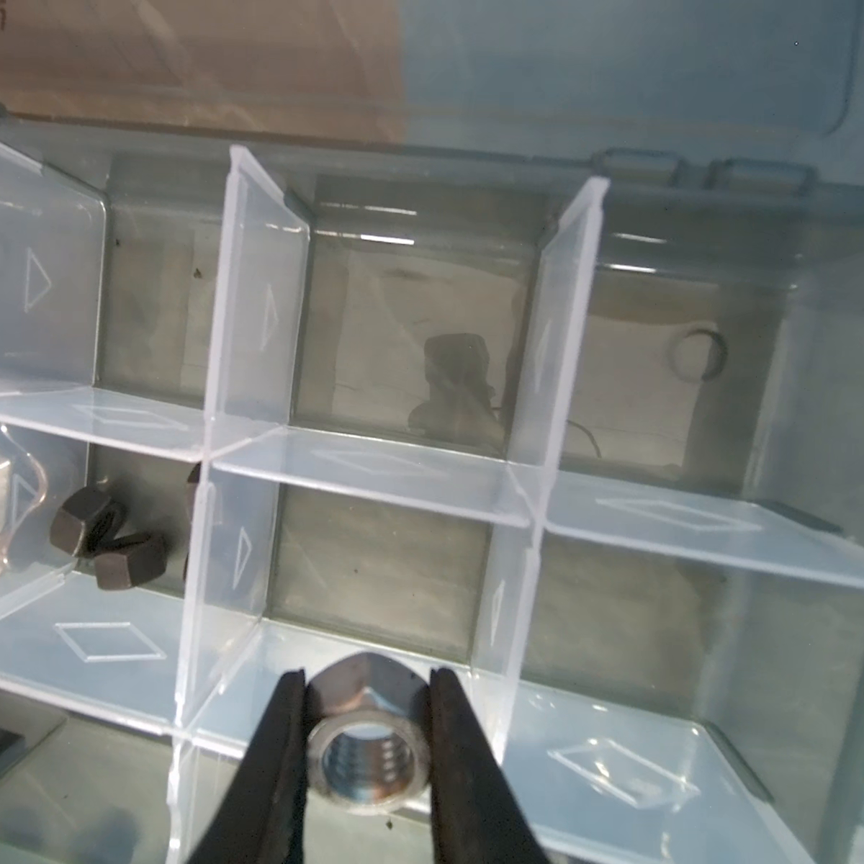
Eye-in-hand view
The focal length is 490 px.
Operator: Work out which of the black hex nut at pixel (88, 517) and the silver nut at pixel (366, 697) is closer to the camera.
Robot: the silver nut
Operator: Can the hand, opened 1.4 in, get around the silver nut at pixel (366, 697)? Return a boolean.
Robot: true
Operator: How far does the silver nut at pixel (366, 697) sit from the black hex nut at pixel (88, 517)? A rough figure will do.
Robot: 5 in
